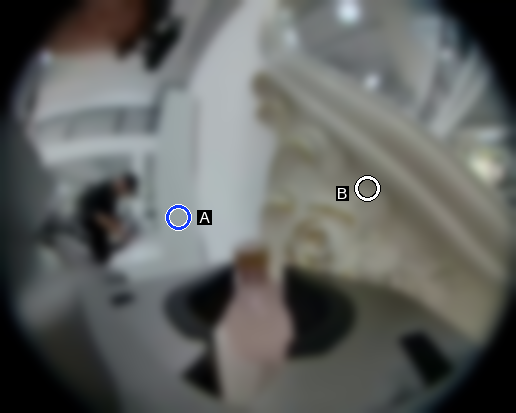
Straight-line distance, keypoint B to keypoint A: 79.6 cm.
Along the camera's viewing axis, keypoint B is 7.1 cm out.
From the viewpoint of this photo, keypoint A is 64.0 cm away.
